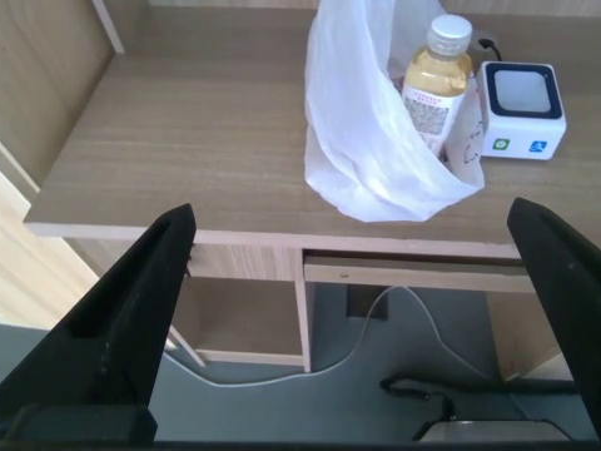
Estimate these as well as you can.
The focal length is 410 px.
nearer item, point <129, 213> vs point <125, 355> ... point <125, 355>
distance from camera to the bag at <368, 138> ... 38.6 centimeters
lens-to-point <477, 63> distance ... 61.2 centimeters
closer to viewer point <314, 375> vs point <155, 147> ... point <155, 147>
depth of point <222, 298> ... 102.0 centimeters
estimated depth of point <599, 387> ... 8.7 centimeters
